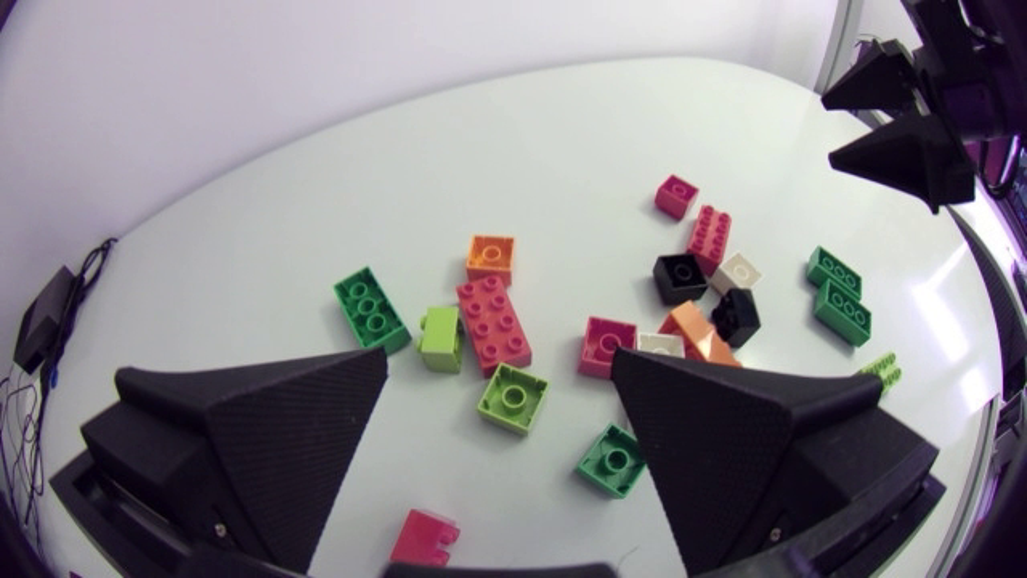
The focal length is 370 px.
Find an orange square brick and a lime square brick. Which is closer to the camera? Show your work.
Orange square brick: at (490, 256), depth ≈ 26.6 cm
Lime square brick: at (515, 392), depth ≈ 19.8 cm
Compare the depths: 19.8 < 26.6
Answer: lime square brick
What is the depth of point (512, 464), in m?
0.186
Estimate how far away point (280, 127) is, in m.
0.434
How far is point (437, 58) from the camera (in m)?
0.471
